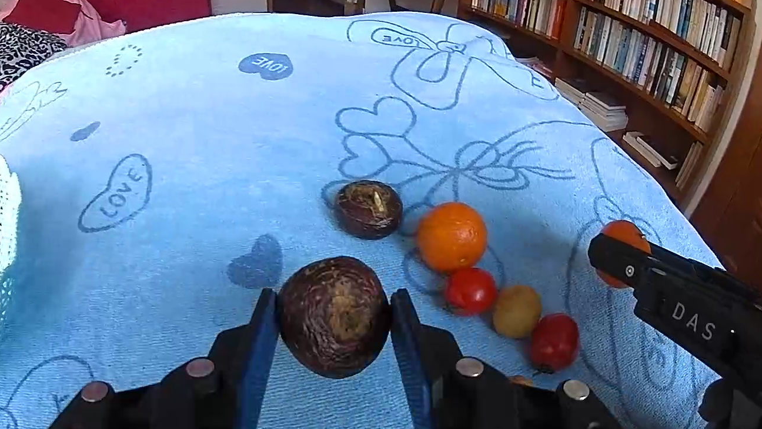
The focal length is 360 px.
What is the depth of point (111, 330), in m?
0.158
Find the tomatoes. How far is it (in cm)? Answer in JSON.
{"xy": [471, 290], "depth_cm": 16.4}
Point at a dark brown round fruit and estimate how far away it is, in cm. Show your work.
Location: (334, 317)
Endpoints: (320, 260), (347, 377)
Size in the image = sqrt((347 - 320)^2 + (377 - 260)^2) = 120 px
Actual size: about 4.0 cm
Distance = focal length * actual size / size in the image = 360 * 4.0 / 120 = 12.0 cm
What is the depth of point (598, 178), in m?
0.262
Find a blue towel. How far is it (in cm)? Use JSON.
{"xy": [195, 153], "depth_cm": 26.7}
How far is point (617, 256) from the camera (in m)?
0.136
